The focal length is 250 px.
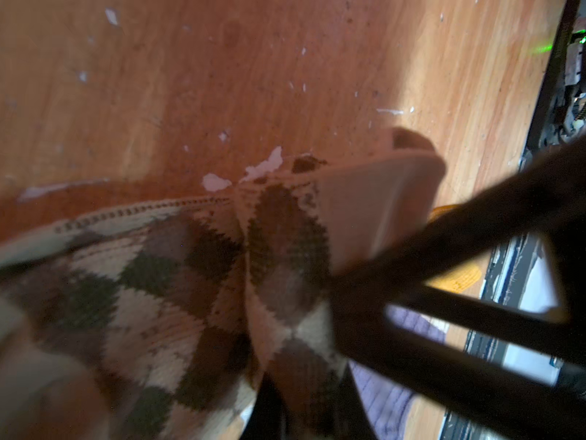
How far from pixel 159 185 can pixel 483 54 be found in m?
0.21

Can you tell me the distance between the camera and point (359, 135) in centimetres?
11.8

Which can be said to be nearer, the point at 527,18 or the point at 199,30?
the point at 199,30

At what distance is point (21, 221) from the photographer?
0.219 ft

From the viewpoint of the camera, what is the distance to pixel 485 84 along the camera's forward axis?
166 mm

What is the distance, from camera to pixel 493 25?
159mm

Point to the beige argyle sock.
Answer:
(174,285)

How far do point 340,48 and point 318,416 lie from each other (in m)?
0.12

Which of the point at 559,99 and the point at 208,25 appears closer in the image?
the point at 208,25

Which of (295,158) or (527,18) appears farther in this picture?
(527,18)

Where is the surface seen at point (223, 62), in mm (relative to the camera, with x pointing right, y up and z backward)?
(-23, 50, -82)

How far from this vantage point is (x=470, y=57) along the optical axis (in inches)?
5.96

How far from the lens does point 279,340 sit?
2.57 inches

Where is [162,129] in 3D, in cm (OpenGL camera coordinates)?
(-4.0, 2.6, -7.8)

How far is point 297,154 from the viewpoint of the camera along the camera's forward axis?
0.10 metres

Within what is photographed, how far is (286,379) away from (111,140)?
0.08m

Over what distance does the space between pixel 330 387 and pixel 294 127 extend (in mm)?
84

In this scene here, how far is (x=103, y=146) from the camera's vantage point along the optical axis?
0.07 metres
